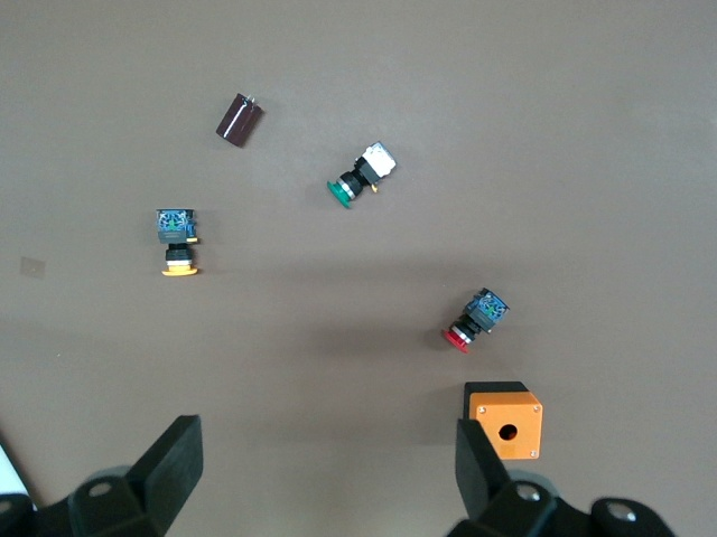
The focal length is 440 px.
the surface at (303, 27) depth value = 48.1 cm
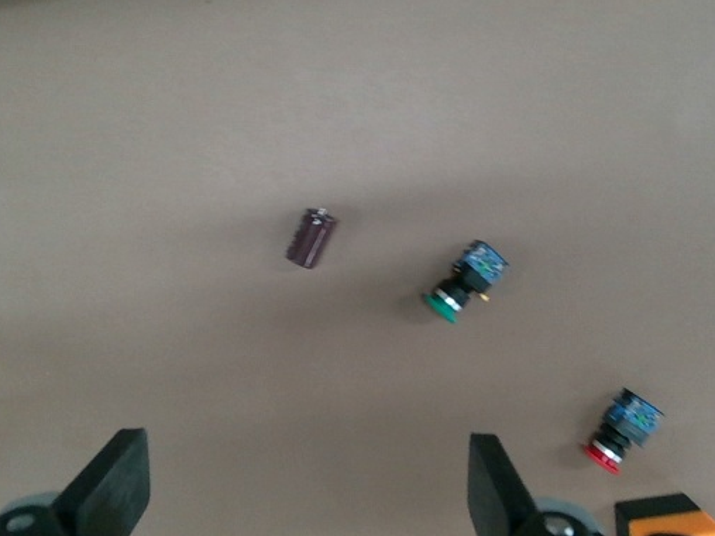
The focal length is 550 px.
the surface at (540, 90) depth value = 50.0 cm
